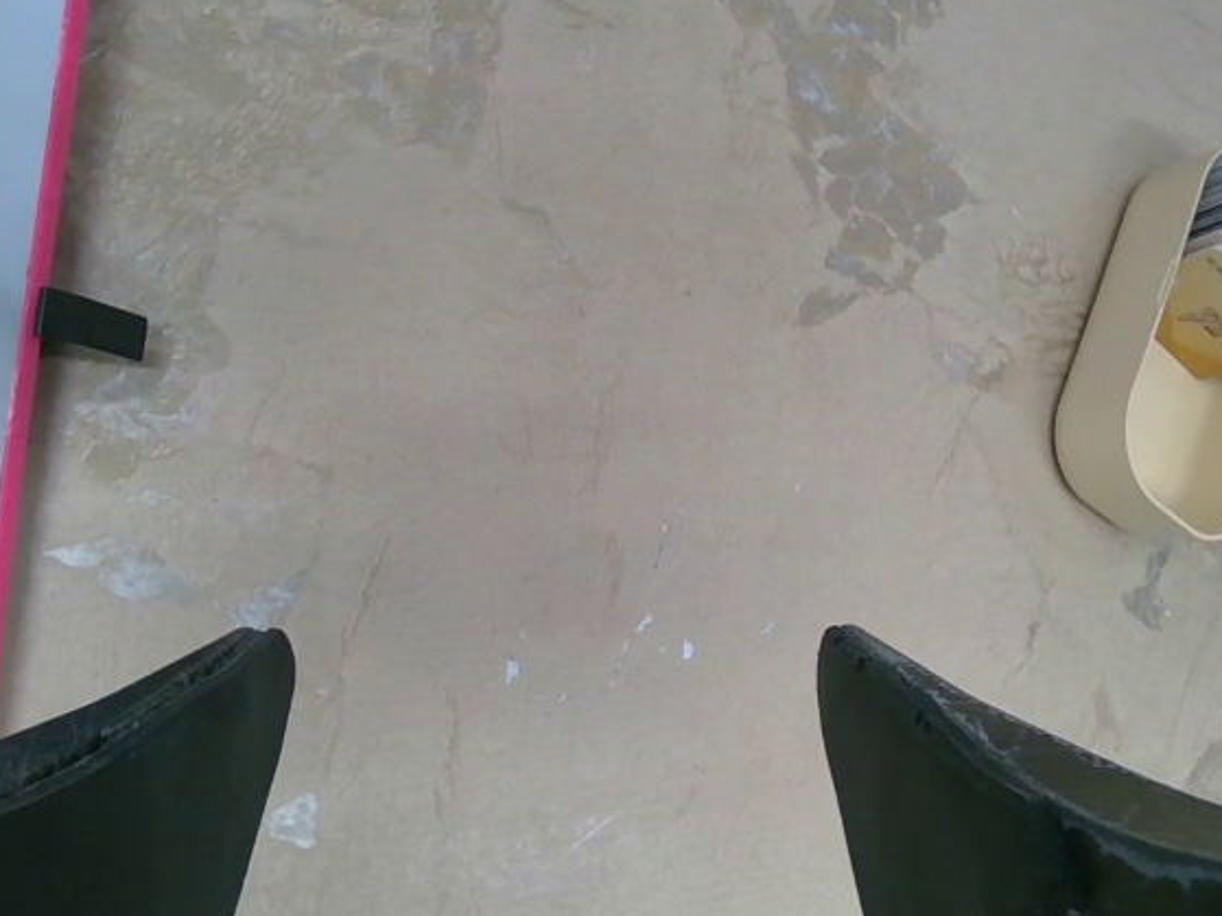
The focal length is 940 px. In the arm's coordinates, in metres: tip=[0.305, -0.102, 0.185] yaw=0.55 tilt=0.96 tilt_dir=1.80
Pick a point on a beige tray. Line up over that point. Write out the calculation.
Beige tray: pixel (1161, 431)
Going straight down, the gripper lands at: (349, 594)
Gap right in the picture ≈ 0.406 m
Gap up in the picture ≈ 0.076 m
Picture right, in the arm's axes = (cos(yaw), sin(yaw)) = (cos(0.55), sin(0.55)) = (0.853, 0.523)
Picture up, in the arm's axes = (-sin(yaw), cos(yaw)) = (-0.523, 0.853)
Move = gap right * picture right + gap up * picture up = 0.406 * (0.853, 0.523) + 0.076 * (-0.523, 0.853) = (0.307, 0.277) m
Target = tip + move = (0.305, -0.102) + (0.307, 0.277) = (0.612, 0.175) m
Distance to move = sqrt(0.307^2 + 0.277^2) = 0.413 m
Lined up before the move (within 0.02 m)? 0.413 >= 0.02, so no
